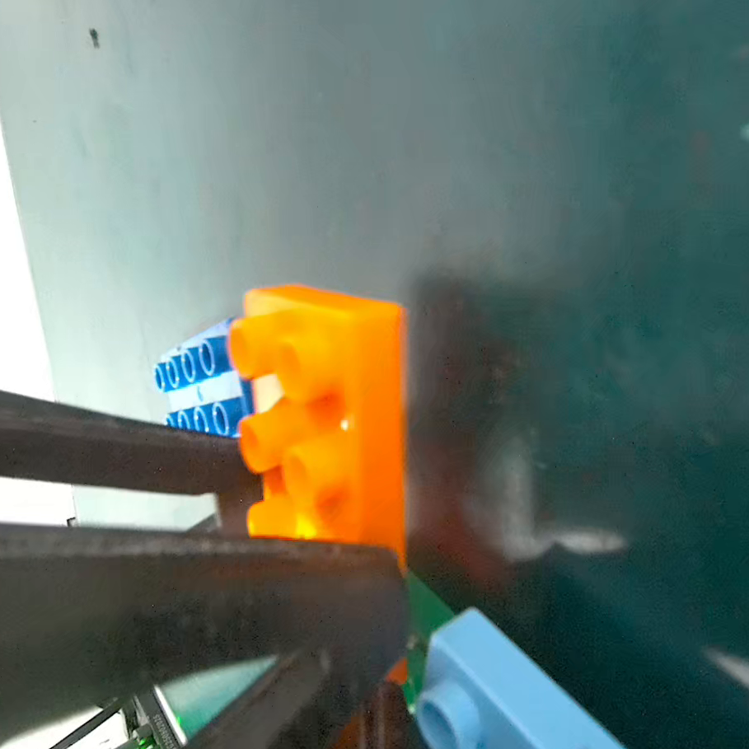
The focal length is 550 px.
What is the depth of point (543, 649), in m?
0.09
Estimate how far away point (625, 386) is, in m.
0.07
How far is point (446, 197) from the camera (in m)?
0.09
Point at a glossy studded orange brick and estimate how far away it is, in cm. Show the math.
Pixel: (325, 442)
Edge pixels: (241, 427), (404, 425)
Span in pixels = √((404 - 241)² + (427 - 425)²) = 163 px
True span ≈ 2.9 cm
Depth = focal length × true span / span in pixels = 550 × 2.9 / 163 = 9.8 cm
